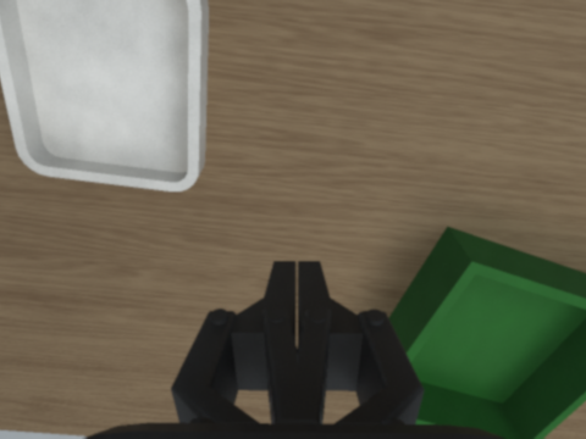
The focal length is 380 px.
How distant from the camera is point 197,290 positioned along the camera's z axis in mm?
274

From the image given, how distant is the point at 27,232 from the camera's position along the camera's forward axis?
0.825 feet

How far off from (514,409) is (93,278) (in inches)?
13.51

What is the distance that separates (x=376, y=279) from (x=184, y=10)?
19.9cm

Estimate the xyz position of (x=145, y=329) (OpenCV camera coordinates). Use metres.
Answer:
(-0.112, 0.084, 0.293)

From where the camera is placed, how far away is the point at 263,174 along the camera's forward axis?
23.1 centimetres

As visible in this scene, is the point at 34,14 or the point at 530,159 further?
the point at 530,159

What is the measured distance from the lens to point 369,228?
24.8 cm

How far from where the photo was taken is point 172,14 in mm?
187

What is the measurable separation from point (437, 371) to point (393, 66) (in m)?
0.237

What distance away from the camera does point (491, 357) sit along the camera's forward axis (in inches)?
11.82

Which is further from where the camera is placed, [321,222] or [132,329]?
[132,329]

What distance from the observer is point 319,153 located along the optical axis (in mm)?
224

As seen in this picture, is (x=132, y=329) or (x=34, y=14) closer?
(x=34, y=14)

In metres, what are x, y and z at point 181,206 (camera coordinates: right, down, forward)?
(-0.070, -0.008, 0.242)

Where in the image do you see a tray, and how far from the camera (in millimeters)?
[105, 87], 204 millimeters

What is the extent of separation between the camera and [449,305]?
22.8 centimetres

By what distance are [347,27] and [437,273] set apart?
15.3cm
